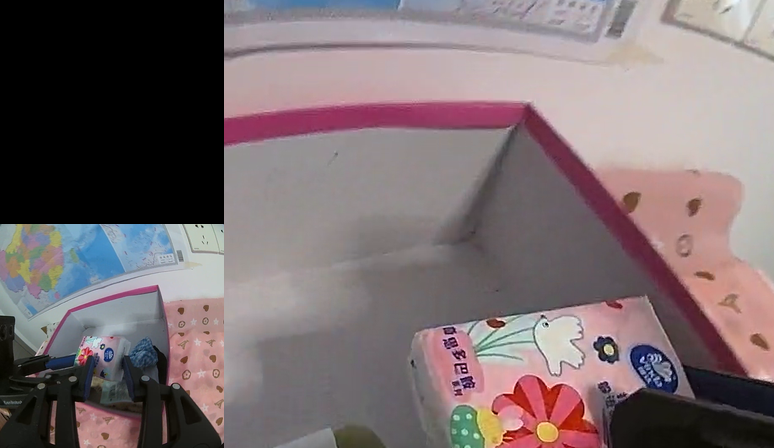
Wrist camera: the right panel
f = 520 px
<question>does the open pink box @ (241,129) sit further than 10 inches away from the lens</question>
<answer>No</answer>
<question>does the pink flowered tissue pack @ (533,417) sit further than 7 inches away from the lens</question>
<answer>No</answer>
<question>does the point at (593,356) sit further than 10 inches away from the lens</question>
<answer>No</answer>
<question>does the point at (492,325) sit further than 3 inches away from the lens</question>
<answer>Yes</answer>
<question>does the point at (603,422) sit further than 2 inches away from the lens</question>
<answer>Yes</answer>
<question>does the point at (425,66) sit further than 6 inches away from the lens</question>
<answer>Yes</answer>
